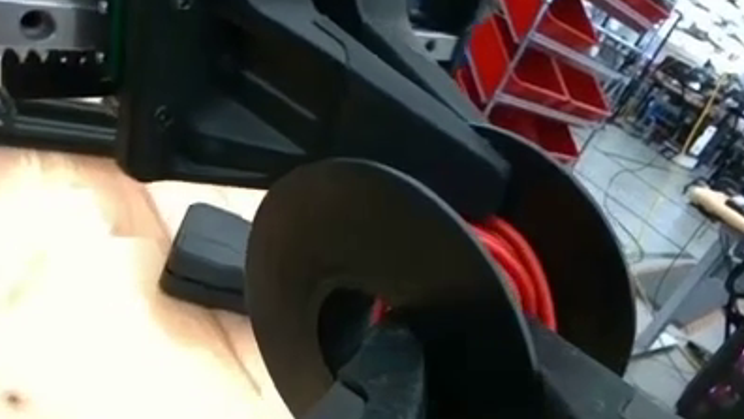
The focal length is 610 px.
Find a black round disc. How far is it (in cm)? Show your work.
Pixel: (551, 209)
Edges: (538, 256), (605, 222)
Size in pixels = sqrt((605 - 538)^2 + (256 - 222)^2) = 75 px
True size ≈ 1.4 cm
Depth = focal length * true size / size in pixels = 610 * 1.4 / 75 = 11.4 cm
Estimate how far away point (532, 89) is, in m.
3.078
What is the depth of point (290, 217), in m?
0.108
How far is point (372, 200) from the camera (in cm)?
9.4
